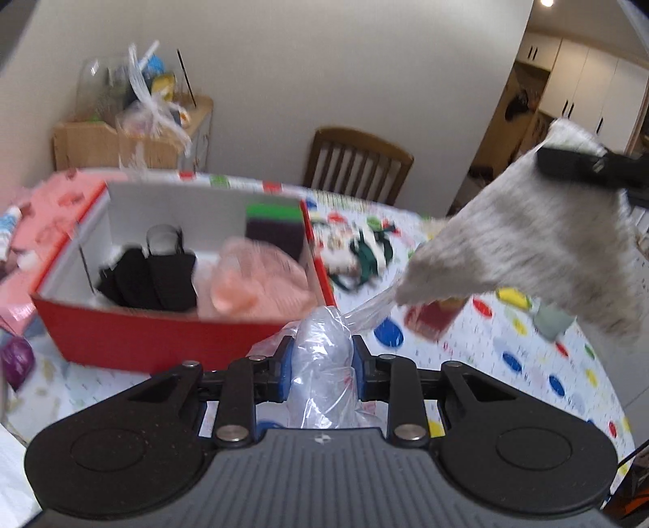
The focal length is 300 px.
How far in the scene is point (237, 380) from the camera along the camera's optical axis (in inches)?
3.24

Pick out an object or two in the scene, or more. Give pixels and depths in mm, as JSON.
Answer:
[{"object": "balloon-print tablecloth", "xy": [527, 366], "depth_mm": 411}, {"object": "red box", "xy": [162, 333], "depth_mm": 212}, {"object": "green-and-purple sponge", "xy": [276, 228], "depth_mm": 332}, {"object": "pink cloth", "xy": [252, 280], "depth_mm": 296}, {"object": "wooden chair", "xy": [357, 163], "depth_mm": 1268}, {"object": "pale green cup", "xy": [554, 321], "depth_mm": 455}]

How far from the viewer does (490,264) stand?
5.69 inches

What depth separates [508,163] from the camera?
2.353m

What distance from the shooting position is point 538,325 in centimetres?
49.1

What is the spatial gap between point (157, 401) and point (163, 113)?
29.58 inches

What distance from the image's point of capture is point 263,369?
10.1 cm

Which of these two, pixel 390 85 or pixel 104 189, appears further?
pixel 390 85

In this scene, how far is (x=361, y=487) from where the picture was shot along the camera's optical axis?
4.2 cm

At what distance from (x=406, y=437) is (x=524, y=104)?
11.520ft

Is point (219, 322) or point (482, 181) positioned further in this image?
point (482, 181)

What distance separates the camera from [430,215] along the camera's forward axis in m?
1.534

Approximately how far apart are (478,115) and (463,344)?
4.159 feet

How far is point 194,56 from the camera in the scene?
0.842 m

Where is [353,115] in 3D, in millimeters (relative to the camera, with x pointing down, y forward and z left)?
(-632, 1129, -130)

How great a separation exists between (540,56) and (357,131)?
237.8 centimetres

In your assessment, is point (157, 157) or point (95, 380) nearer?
point (95, 380)

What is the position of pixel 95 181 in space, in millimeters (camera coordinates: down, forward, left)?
(-158, 415, 406)
